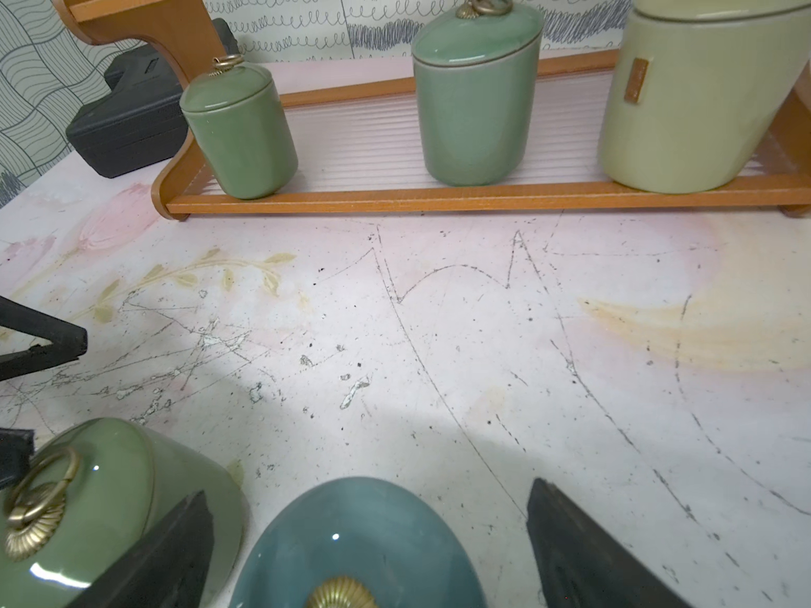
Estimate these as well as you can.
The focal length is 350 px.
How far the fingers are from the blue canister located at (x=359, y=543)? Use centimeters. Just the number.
1.1

